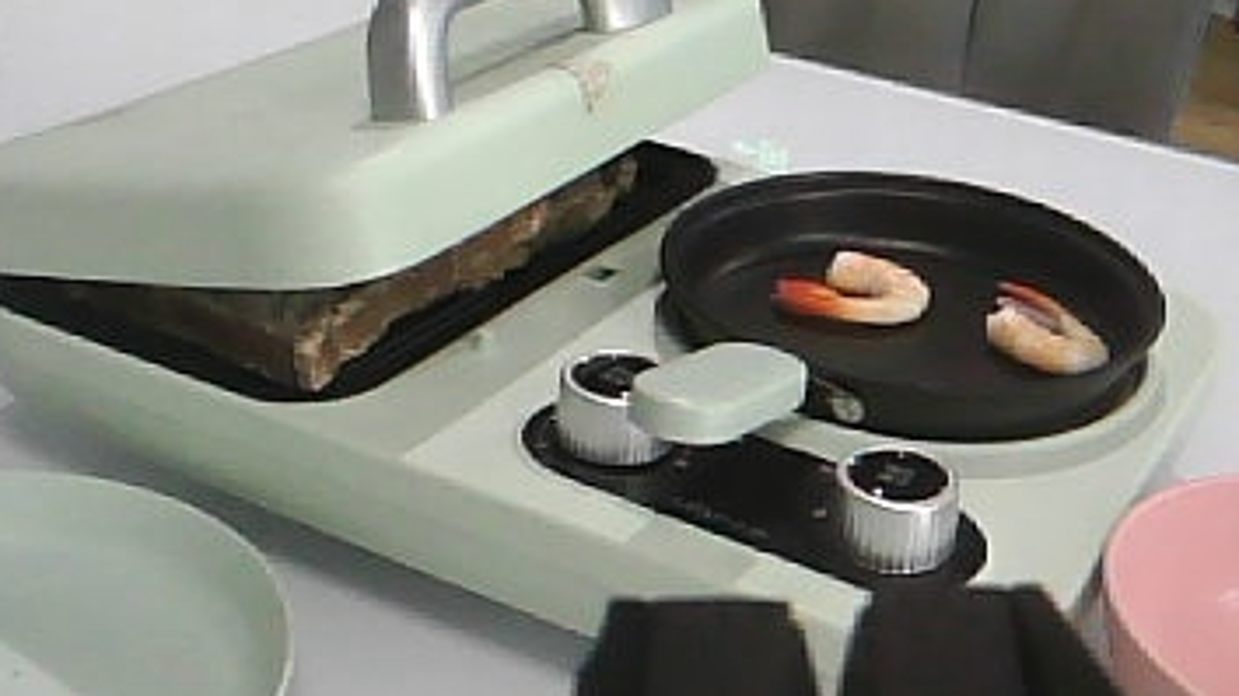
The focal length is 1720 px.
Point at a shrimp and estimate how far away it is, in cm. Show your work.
Position in the image: (873, 292)
Endpoints: (775, 288), (929, 288)
Apparent span = 929 - 775 = 154 px
True span ≈ 5.3 cm
Depth = focal length * true span / apparent span = 1720 * 5.3 / 154 = 59.2 cm
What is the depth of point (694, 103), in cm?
59.4
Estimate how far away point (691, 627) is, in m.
0.106
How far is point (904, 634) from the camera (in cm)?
10.7
